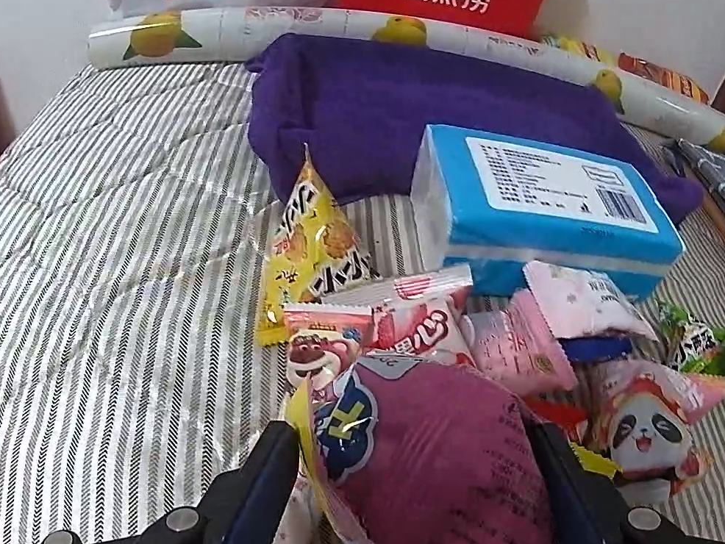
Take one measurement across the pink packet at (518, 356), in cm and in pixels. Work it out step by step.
Real size: about 4.2 cm
Opposite edges: (494, 311), (538, 393)
Size in the image = sqrt((538 - 494)^2 + (393 - 311)^2) = 93 px
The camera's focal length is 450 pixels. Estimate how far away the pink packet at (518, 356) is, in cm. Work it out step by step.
Depth = focal length * real size / size in the image = 450 * 4.2 / 93 = 20.3 cm
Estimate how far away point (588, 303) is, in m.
0.21
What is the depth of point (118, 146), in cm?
27.6
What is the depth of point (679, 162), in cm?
44.2
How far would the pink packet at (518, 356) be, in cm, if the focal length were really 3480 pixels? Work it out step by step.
Depth = focal length * real size / size in the image = 3480 * 4.2 / 93 = 157.2 cm
